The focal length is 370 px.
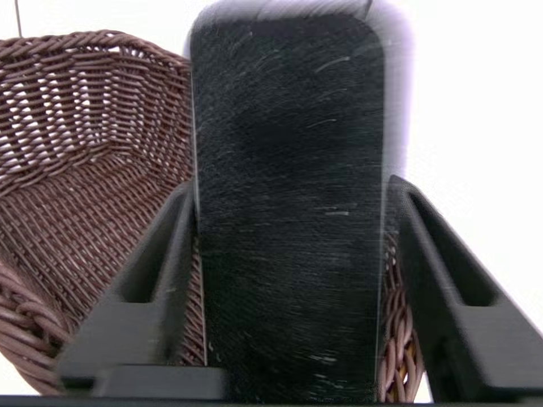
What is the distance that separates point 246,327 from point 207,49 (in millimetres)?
73

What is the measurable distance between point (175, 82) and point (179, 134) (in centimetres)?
4.0

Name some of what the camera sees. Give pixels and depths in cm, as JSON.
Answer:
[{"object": "black-topped white eraser", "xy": [291, 186], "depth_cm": 9.1}, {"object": "basket", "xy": [35, 170], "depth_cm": 26.5}]

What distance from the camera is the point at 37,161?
0.264 m

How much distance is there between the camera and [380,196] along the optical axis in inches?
3.71

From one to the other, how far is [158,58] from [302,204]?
0.241m

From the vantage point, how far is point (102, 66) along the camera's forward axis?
27.9 centimetres

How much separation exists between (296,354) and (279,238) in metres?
0.036

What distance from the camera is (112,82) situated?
28.9cm

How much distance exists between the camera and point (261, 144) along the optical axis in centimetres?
8.9

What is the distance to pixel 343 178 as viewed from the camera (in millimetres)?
91

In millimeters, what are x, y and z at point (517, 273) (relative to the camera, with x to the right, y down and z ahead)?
(139, 40, 211)

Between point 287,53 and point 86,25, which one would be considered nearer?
point 287,53

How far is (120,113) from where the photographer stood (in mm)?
305

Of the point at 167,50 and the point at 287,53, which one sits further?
the point at 167,50

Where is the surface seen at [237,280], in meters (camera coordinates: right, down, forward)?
(-0.009, 0.020, 0.098)

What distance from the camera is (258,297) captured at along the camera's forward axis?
0.099m

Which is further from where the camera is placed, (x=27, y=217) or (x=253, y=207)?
(x=27, y=217)
